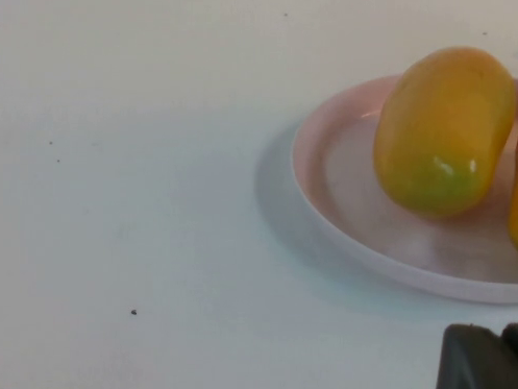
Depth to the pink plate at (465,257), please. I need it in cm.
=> Approx. 31 centimetres
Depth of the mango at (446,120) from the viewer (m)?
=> Approx. 0.29 metres
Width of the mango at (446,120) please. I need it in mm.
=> Approx. 63 millimetres
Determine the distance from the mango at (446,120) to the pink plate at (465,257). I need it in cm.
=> Approx. 7 centimetres
